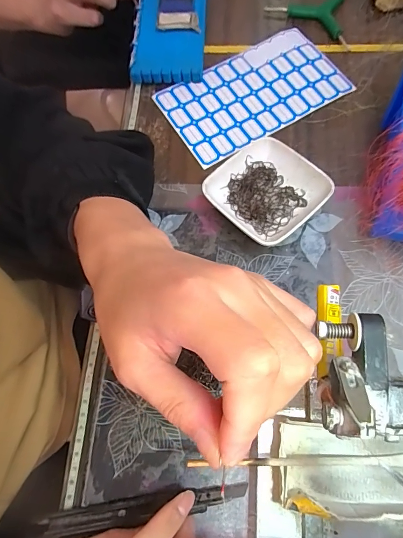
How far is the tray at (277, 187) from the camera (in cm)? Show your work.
Edges: (232, 223), (301, 155)
Real size ≈ 9.4 cm
Size in the image = sqrt((301 - 232)^2 + (223 - 155)^2) = 97 px
Focal length ≈ 350 px
Depth = focal length * real size / size in the image = 350 * 9.4 / 97 = 33.9 cm
